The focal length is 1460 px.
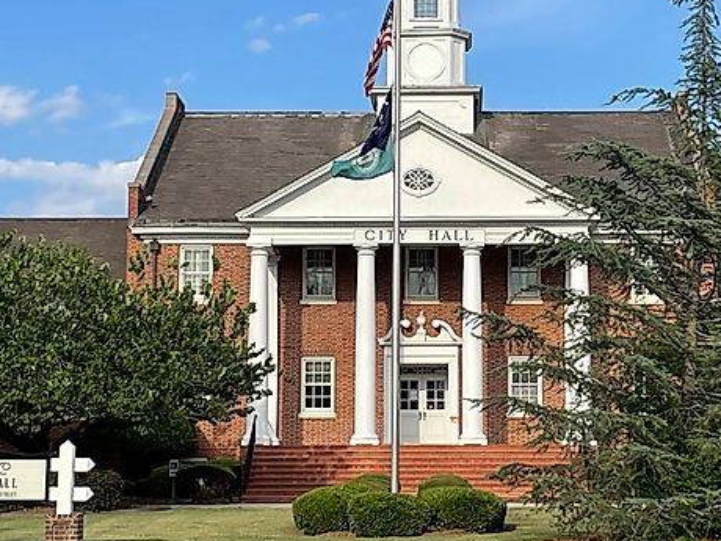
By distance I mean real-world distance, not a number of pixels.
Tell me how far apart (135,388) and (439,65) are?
19.6m

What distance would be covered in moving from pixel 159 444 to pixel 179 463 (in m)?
2.36

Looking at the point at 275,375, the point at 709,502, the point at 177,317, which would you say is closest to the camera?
the point at 709,502

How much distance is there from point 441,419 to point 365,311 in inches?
163

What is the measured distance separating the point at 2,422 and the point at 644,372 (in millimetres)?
16985

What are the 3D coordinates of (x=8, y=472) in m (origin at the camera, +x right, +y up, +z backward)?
(-5.20, -3.00, -21.91)

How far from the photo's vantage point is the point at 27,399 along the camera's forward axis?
31851 mm

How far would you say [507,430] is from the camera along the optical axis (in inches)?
1690

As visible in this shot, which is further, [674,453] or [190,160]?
[190,160]

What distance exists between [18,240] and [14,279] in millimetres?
14177

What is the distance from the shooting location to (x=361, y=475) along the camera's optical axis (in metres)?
37.0

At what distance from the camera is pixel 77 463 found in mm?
21253

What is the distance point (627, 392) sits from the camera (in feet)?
73.0

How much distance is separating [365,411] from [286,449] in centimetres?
261

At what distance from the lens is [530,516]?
1144 inches

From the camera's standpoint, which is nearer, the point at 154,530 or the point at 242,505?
the point at 154,530

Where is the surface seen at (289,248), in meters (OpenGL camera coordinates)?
(-2.11, 0.65, -43.55)

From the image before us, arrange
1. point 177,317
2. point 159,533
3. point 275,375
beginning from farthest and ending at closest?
point 275,375 → point 177,317 → point 159,533

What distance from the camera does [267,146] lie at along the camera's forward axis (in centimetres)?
4813

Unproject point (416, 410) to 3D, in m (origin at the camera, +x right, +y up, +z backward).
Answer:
(1.65, -4.13, -43.16)

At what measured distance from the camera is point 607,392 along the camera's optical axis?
22.4 metres

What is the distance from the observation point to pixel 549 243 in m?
23.5

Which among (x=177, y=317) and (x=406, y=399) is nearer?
(x=177, y=317)
